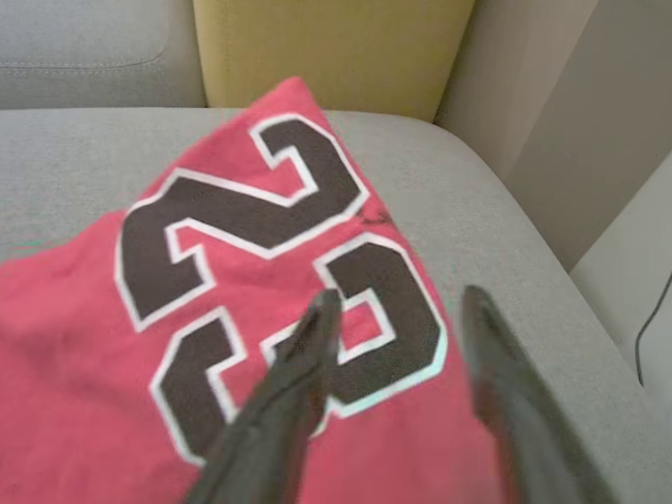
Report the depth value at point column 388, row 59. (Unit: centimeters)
50.3 cm
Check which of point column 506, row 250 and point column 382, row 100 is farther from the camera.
point column 382, row 100
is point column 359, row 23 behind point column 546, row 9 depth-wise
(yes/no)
yes
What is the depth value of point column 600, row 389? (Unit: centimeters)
26.5 cm
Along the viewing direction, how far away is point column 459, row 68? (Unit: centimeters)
54.9 cm
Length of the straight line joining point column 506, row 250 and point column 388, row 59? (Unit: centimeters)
27.9 cm
